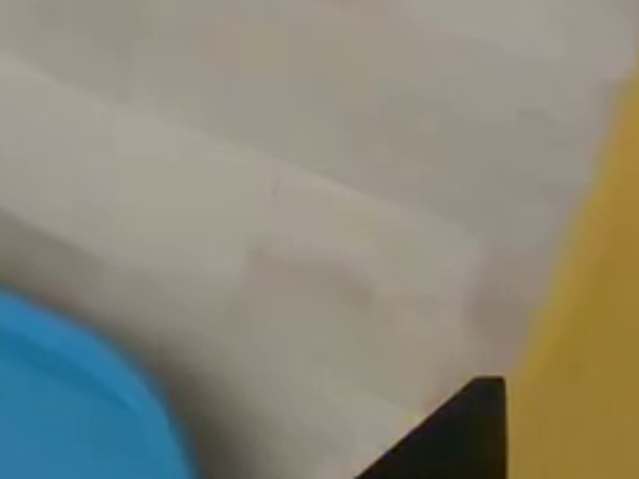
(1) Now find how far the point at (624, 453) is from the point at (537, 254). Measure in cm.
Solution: Best guess: 5.2 centimetres.
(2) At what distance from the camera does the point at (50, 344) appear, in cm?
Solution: About 26.0 centimetres.
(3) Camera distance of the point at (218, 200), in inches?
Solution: About 10.4 inches from the camera.
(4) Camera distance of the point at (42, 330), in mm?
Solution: The point at (42, 330) sits about 261 millimetres away.
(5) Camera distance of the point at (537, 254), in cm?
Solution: Roughly 20.9 centimetres from the viewpoint.
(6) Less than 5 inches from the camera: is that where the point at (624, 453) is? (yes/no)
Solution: no
